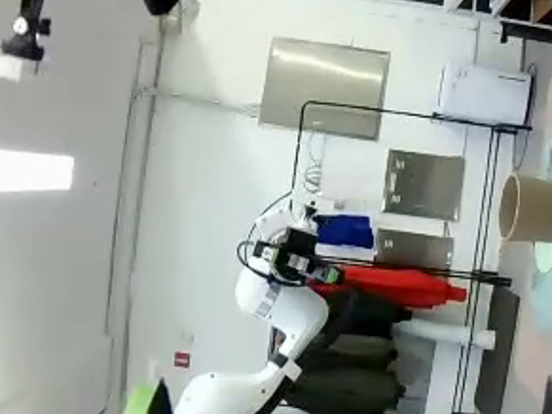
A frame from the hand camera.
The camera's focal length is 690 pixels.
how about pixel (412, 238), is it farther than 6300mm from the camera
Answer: No.
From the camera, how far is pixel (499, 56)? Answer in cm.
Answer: 427.8cm.
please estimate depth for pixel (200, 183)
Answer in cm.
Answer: 446.0cm.
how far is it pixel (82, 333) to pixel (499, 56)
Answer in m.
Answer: 3.121m.
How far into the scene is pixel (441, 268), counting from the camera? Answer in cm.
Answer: 427.7cm.
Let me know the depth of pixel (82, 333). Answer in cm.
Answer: 380.5cm.
